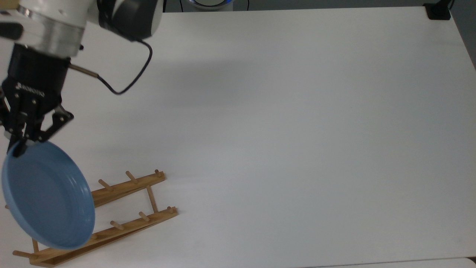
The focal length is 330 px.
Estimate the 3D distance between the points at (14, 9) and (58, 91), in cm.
11.9
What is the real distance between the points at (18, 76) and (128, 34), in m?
0.175
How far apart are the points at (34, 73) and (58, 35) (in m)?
0.064
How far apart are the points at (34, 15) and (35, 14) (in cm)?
0.2
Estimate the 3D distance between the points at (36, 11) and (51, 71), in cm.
8.1
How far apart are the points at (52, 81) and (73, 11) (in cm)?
10.4
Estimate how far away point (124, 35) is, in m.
0.564
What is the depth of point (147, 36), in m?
0.573
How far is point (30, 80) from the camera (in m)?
0.464
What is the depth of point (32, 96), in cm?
49.3
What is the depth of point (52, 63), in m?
0.469
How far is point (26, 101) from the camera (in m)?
0.494
